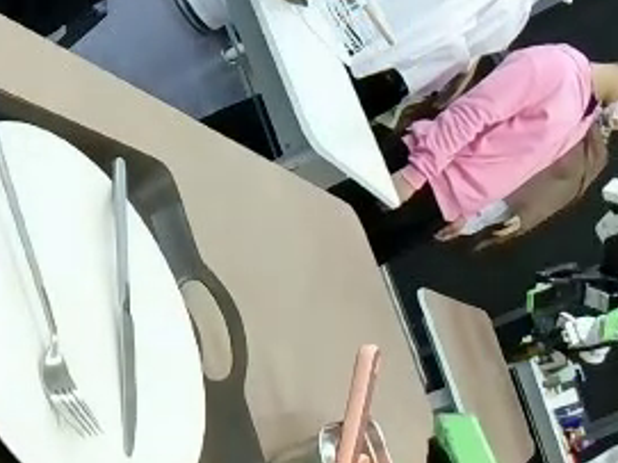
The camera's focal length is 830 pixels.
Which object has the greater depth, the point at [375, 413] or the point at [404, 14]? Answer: point at [404, 14]
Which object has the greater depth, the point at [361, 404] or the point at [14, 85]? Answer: point at [361, 404]
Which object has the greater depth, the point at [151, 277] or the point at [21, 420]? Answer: point at [151, 277]
